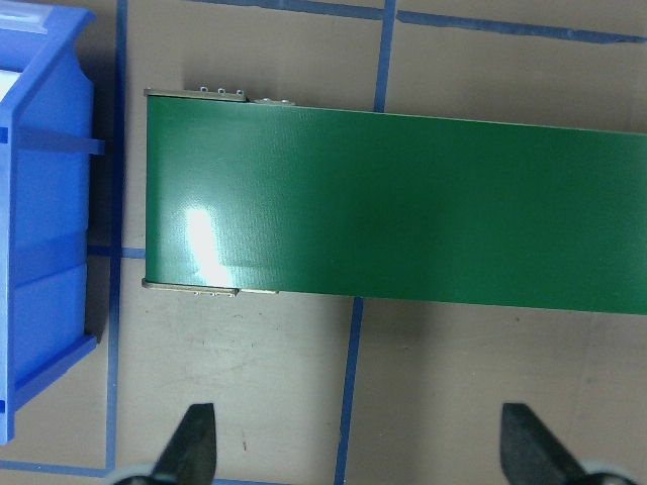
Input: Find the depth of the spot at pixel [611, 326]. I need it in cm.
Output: 47.2 cm.
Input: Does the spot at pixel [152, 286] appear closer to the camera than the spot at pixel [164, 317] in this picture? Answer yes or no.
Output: Yes.
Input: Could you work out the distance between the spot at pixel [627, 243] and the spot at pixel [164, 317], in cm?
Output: 42.1 cm.
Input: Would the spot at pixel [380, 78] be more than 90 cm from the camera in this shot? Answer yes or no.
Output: No.
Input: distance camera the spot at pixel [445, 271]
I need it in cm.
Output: 38.6 cm.
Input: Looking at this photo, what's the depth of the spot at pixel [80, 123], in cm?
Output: 40.1 cm.
